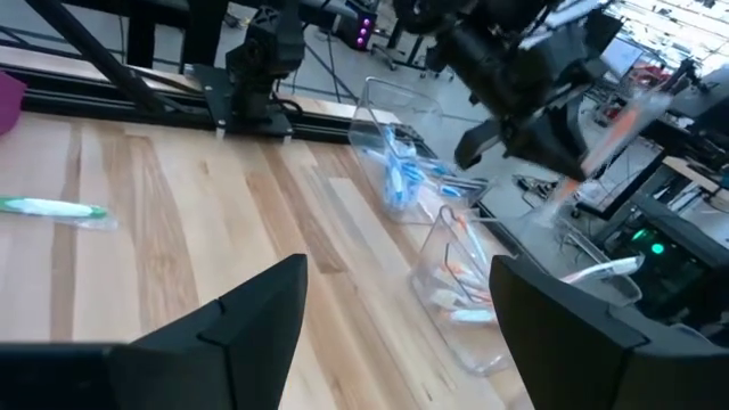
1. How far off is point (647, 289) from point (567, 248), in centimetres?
Roughly 264.8 cm.
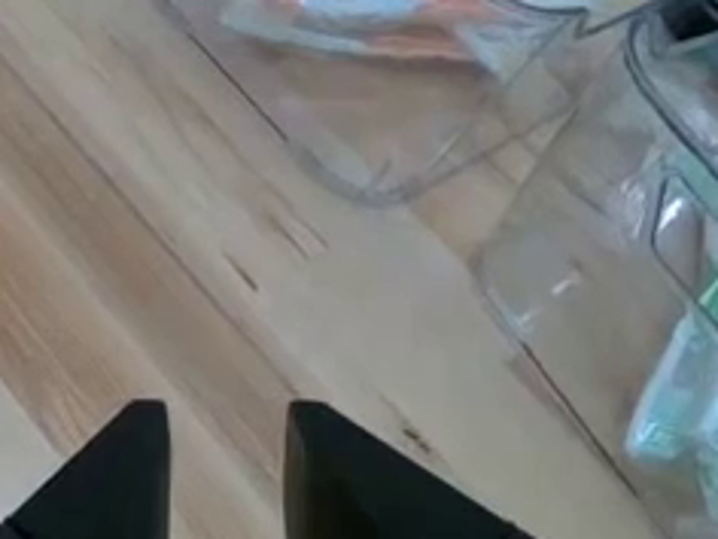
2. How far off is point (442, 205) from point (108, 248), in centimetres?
Roughly 14.0 cm.
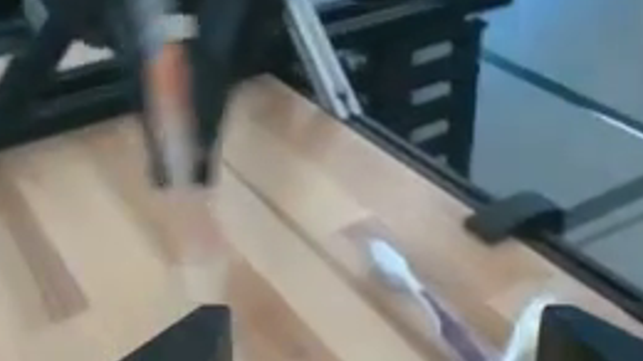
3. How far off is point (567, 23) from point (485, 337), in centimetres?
Roughly 285.1 cm.
